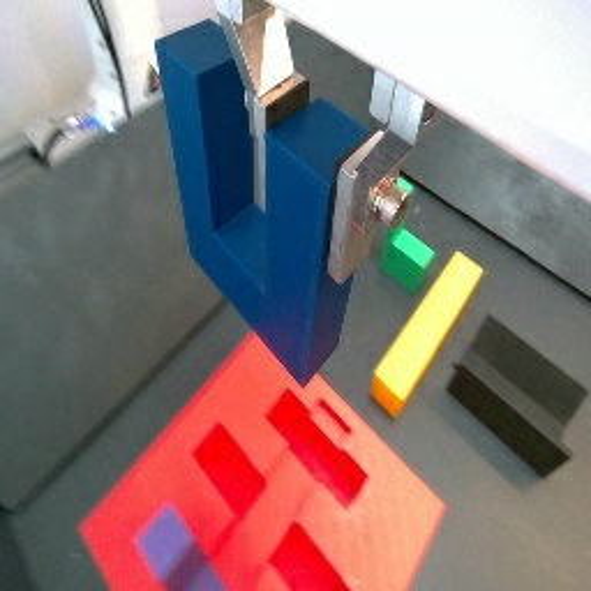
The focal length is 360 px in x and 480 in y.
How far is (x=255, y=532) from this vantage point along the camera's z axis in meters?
0.32

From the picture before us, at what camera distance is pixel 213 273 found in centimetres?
22.2

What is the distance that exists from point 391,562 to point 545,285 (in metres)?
0.40

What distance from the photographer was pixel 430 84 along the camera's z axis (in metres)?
0.07

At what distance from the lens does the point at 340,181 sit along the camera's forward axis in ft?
0.39

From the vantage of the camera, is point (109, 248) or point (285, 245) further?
point (109, 248)

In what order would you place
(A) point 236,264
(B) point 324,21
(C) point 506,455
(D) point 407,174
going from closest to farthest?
(B) point 324,21 < (A) point 236,264 < (C) point 506,455 < (D) point 407,174

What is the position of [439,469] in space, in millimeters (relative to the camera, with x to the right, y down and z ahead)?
(165, 140, 392)

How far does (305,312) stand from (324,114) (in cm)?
6.3

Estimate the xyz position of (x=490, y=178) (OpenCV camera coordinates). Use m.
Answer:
(0.315, -0.140, 0.560)

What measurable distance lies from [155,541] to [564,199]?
0.60 m

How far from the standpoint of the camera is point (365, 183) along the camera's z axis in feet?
0.37

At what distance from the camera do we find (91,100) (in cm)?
64.4

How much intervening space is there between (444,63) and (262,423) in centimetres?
32.3

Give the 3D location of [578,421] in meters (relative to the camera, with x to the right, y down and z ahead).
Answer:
(0.339, 0.108, 0.419)

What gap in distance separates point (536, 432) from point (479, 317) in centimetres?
14.9

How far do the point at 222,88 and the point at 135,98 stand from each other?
0.46 meters

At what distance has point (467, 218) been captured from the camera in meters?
0.58

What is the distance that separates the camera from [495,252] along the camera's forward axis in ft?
1.80

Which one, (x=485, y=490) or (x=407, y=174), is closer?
(x=485, y=490)

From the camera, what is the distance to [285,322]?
181 mm

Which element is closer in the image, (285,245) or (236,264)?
(285,245)

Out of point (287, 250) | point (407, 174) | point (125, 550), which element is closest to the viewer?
point (287, 250)
